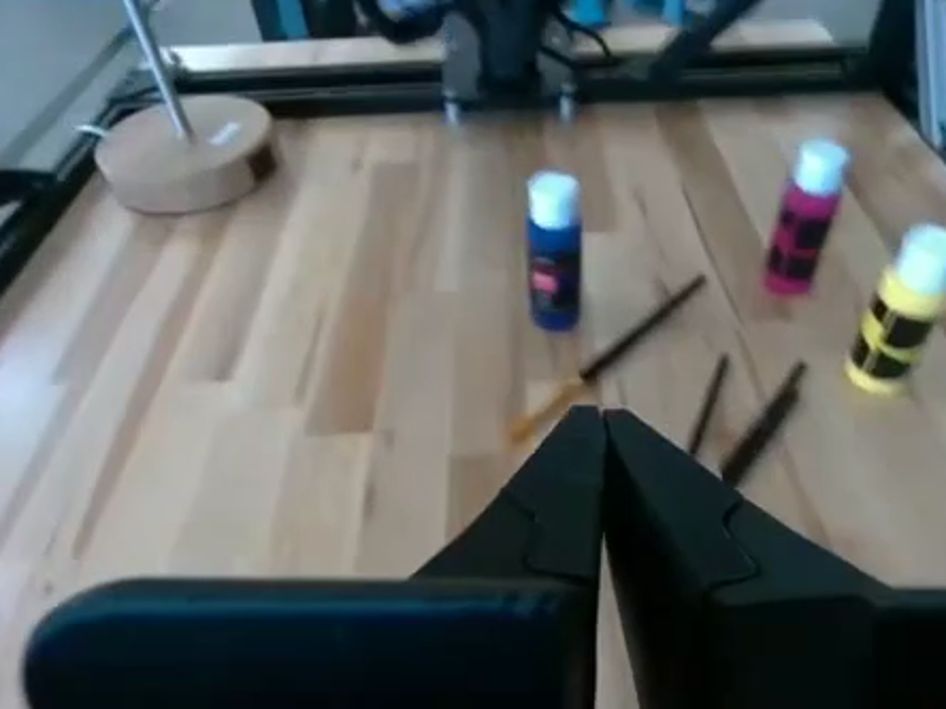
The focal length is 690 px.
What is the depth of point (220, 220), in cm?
53.8
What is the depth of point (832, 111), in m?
0.64
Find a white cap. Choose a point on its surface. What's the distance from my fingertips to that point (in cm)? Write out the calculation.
Where the fingertips would meet: pixel (602, 452), depth ~ 11.0 cm
White cap: pixel (930, 260), depth ~ 33.4 cm
Forward = object depth - fingertip depth = 33.4 - 11.0 = 22.4 cm
Right of the fingertips ~ 18.0 cm
Down from the fingertips ~ -5.3 cm
Straight-line distance = sqrt(forward**2 + right**2 + down**2) = sqrt(22.4**2 + 18.0**2 + (-5.3)**2) = 29.2 cm
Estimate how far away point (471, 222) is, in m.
0.53
